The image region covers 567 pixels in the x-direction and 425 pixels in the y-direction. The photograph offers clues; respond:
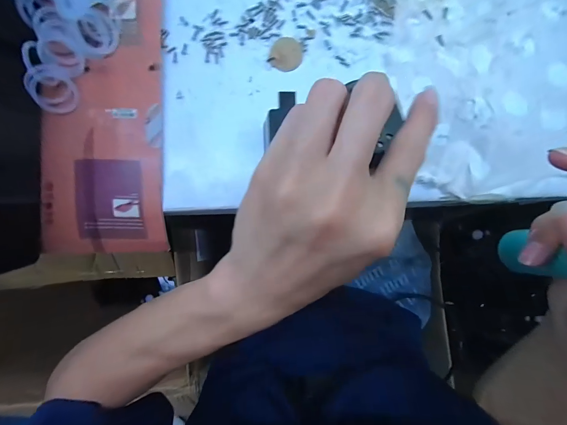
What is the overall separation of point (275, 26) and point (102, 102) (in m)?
0.172

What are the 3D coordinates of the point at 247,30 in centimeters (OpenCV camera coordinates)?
(-3.3, -16.4, 25.3)

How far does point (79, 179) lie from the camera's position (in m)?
0.265

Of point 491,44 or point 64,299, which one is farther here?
point 64,299

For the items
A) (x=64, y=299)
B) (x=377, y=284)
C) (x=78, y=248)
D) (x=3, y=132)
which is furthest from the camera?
(x=64, y=299)

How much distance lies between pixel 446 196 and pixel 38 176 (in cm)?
38.1

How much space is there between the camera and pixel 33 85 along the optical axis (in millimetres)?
239

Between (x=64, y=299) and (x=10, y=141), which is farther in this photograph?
(x=64, y=299)

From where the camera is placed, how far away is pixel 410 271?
1.393ft

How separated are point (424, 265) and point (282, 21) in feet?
1.304

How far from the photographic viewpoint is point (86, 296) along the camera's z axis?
2.644 ft

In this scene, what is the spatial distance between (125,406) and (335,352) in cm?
25.2

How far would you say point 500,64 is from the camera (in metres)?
0.237

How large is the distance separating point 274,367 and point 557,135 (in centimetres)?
37.8

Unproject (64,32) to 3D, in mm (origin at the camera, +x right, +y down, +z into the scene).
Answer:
(-189, -155, 243)

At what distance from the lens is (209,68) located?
0.257 meters

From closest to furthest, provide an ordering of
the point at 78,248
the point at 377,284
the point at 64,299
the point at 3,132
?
the point at 3,132
the point at 78,248
the point at 377,284
the point at 64,299

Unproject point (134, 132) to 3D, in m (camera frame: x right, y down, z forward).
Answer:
(-0.137, -0.074, 0.258)

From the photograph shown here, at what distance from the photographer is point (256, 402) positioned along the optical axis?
0.328 metres

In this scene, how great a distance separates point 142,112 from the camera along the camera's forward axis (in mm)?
257

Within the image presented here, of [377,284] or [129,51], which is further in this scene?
[377,284]

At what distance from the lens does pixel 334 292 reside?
16.50 inches

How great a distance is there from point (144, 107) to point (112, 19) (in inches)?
3.05
